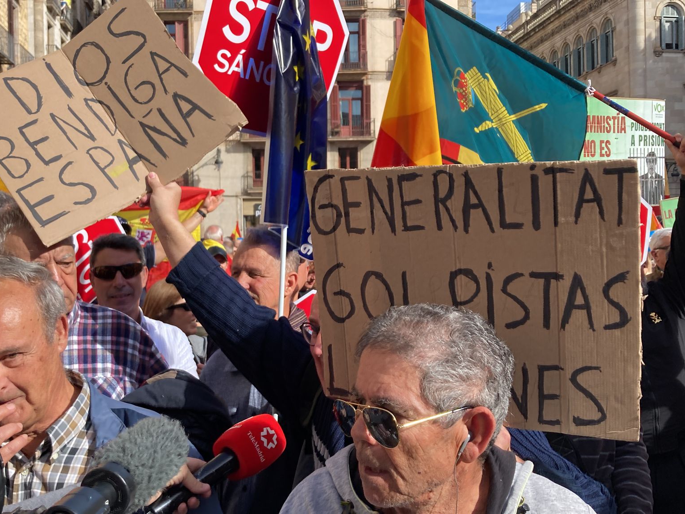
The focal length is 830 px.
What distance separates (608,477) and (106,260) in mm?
2602

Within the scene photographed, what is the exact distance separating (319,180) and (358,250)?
222 mm

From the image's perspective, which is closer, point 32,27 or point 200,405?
point 200,405

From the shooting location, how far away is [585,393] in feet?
6.60

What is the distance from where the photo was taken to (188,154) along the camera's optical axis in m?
2.94

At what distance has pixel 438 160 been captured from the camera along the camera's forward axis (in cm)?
404

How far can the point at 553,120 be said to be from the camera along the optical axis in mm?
4364

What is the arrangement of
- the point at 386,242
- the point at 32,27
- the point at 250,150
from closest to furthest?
the point at 386,242, the point at 32,27, the point at 250,150

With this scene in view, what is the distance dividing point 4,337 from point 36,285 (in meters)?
0.19

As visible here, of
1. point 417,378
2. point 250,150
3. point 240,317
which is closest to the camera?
point 417,378

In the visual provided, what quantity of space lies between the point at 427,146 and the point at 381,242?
6.56ft

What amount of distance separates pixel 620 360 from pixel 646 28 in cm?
3843

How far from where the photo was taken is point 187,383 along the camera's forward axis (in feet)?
8.08

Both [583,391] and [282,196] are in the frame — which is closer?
[583,391]

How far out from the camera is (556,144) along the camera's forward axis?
4.36 metres

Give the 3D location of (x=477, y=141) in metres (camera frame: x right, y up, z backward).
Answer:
(0.72, 0.61, -4.40)

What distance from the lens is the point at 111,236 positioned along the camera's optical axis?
4203mm

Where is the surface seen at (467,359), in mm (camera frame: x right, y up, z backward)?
(281, -230, -1867)

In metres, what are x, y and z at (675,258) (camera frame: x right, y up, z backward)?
(1.42, -0.01, -3.57)

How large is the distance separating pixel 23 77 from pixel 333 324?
158cm

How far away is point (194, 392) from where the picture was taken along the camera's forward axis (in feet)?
8.01

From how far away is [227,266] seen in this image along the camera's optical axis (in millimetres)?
8046
